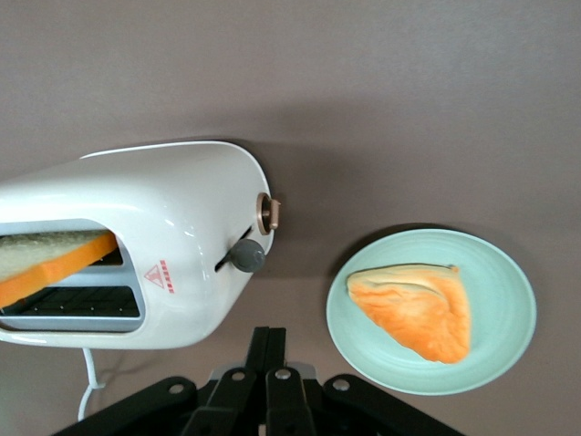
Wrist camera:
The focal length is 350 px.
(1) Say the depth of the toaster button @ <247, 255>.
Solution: I'd estimate 9.6 inches.
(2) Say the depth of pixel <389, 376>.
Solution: I'd estimate 15.5 inches.
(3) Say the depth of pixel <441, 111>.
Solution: I'd estimate 12.0 inches.
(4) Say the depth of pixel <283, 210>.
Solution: I'd estimate 14.5 inches.
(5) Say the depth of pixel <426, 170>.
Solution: I'd estimate 12.8 inches.
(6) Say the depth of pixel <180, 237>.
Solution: I'd estimate 8.6 inches.
